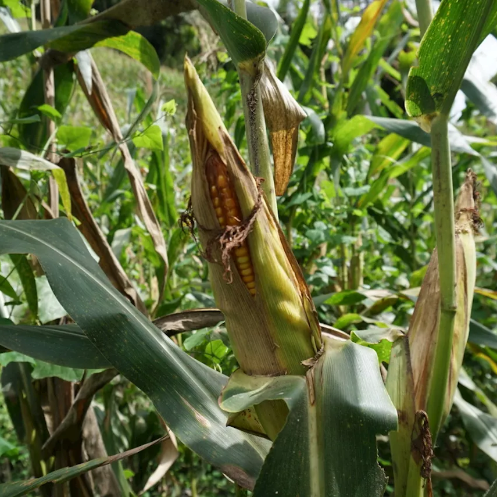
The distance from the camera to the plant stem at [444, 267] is 20 inches.
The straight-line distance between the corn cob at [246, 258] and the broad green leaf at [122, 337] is 4 inches.
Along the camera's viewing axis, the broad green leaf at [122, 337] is 18 inches out.
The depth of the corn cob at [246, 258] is 18 inches.
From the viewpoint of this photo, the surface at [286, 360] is 18 inches away.
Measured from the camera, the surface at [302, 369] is 18 inches away.
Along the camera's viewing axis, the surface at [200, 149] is 17 inches out.
